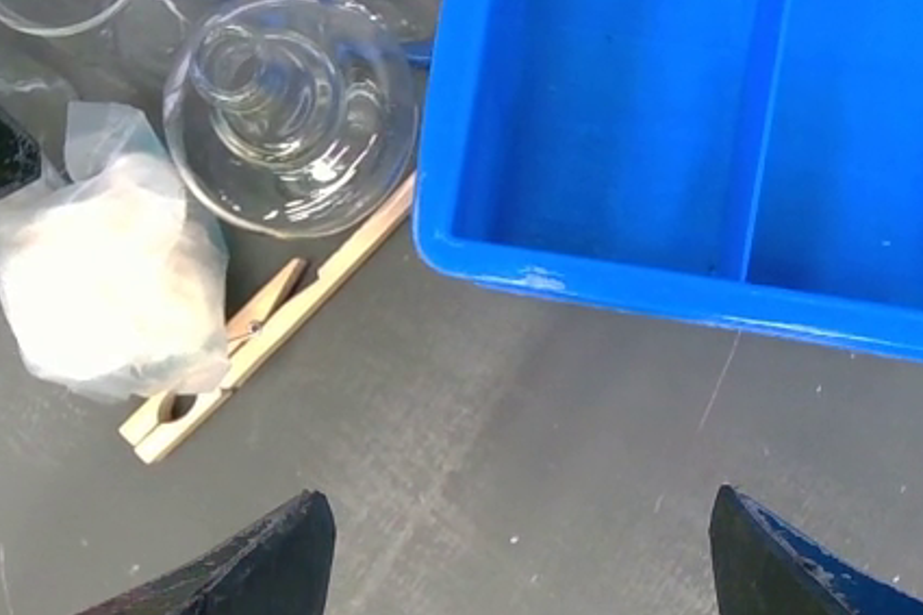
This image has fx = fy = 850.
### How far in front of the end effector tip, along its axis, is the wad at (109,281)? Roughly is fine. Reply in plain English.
Close to 123 millimetres.

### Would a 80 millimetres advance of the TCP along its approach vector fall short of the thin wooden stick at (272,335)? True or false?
True.

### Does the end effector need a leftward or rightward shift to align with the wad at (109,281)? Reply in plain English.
My answer: left.

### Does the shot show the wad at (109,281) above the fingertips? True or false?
True.

